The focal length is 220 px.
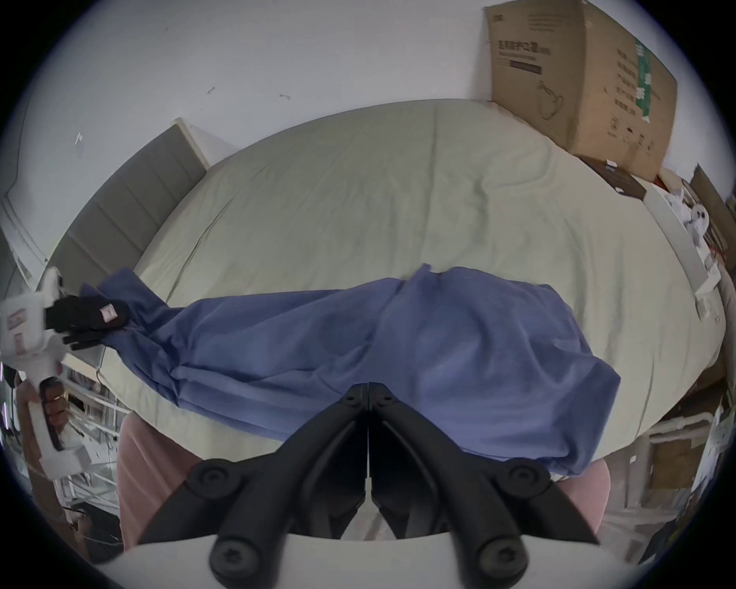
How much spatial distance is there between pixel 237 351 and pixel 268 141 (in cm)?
97.7

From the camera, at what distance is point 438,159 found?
364 mm

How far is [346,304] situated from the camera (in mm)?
205

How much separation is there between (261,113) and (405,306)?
3.827 ft

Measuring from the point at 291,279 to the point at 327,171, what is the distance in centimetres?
28.2

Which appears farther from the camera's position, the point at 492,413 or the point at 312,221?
the point at 312,221

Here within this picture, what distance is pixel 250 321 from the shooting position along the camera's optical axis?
0.215m

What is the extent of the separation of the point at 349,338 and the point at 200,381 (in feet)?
0.671

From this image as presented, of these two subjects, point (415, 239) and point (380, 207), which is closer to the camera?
point (415, 239)

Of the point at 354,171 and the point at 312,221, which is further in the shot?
the point at 354,171

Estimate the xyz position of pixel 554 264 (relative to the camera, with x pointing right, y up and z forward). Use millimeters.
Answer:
(226, 36, 206)

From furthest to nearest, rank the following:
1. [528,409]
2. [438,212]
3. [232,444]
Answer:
[438,212] > [232,444] > [528,409]

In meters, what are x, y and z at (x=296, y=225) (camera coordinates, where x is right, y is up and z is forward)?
(-0.114, 0.110, 0.336)

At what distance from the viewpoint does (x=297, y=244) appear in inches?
12.20

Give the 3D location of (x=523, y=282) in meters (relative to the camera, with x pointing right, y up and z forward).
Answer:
(0.163, 0.012, 0.198)

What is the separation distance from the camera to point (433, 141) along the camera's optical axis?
415 millimetres

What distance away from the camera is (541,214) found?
248 mm

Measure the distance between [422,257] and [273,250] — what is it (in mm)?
220

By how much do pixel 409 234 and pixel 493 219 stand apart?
0.119 m

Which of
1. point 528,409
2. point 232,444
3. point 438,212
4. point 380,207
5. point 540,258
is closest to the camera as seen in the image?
point 528,409

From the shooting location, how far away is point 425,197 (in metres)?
0.307

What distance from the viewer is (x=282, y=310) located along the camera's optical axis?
21.8 cm

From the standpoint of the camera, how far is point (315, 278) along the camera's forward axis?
26.8 cm
